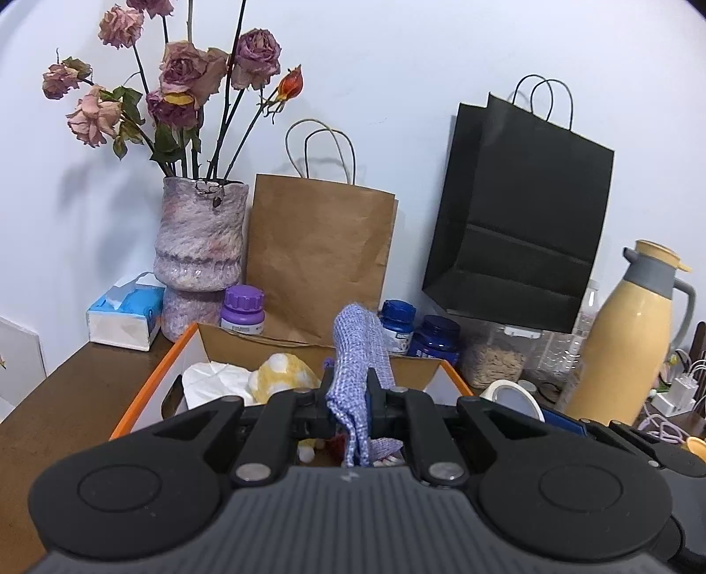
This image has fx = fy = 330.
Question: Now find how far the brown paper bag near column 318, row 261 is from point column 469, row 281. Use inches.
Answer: ~8.3 in

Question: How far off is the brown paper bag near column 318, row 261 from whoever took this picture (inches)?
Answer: Roughly 17.9 in from the viewpoint.

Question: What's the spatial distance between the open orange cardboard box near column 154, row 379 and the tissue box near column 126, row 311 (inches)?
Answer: My estimate is 7.6 in.

